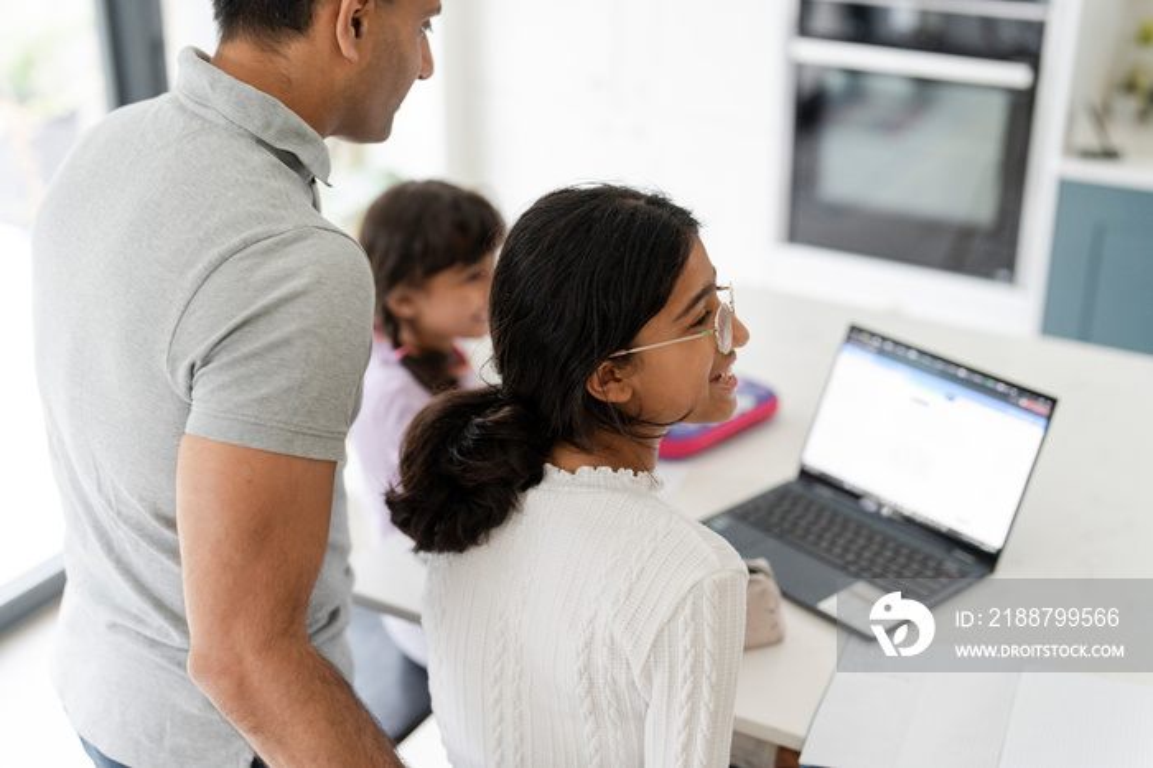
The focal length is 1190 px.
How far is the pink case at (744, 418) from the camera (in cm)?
191.9
